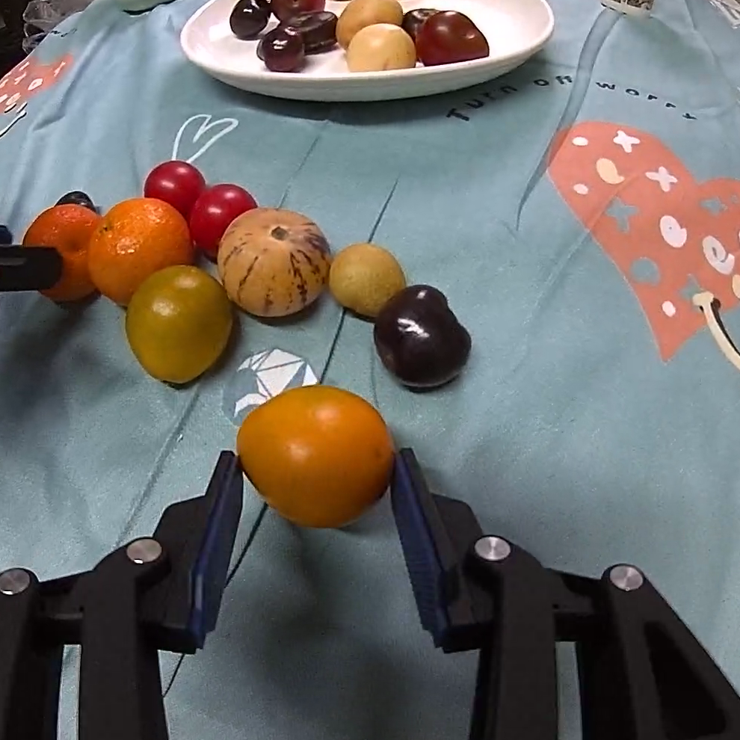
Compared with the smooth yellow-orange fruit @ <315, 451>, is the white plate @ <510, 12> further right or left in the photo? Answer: right
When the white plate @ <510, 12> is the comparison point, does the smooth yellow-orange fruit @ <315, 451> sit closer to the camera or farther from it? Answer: closer
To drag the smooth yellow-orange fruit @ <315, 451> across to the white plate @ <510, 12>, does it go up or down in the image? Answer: up
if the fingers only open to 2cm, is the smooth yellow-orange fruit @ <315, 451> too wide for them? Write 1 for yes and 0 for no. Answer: 1
